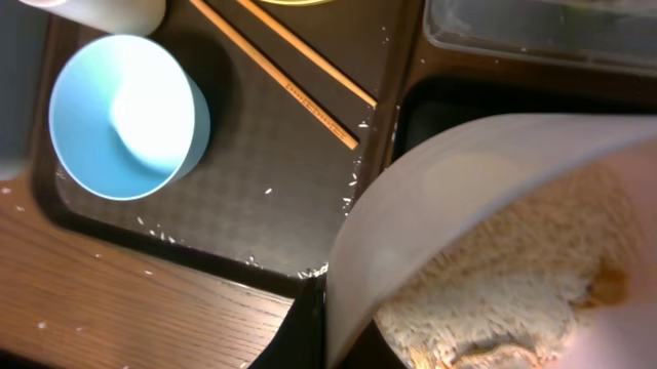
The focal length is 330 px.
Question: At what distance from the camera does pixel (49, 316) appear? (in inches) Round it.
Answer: 12 in

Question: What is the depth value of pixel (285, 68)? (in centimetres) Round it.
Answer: 27 cm

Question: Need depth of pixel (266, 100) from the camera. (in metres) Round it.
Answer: 0.27 m

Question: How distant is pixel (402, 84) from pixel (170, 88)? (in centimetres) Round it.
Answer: 19 cm

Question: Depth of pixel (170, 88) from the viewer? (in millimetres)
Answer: 278 mm

